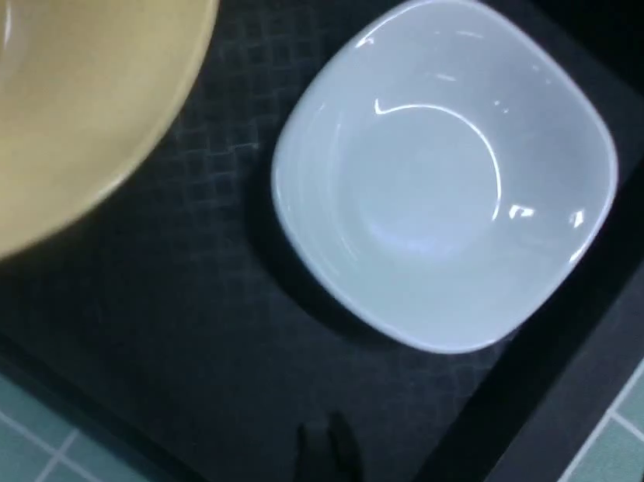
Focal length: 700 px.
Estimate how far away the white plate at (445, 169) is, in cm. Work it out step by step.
Physical size ~ 13.3 cm
Edge pixels: (335, 296), (548, 55)
Size in pixels = sqrt((548 - 335)**2 + (296 - 55)**2) = 322 px
Depth = focal length * physical size / size in pixels = 700 * 13.3 / 322 = 28.9 cm
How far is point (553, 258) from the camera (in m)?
0.294
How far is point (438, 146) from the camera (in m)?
0.311
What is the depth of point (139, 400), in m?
0.302
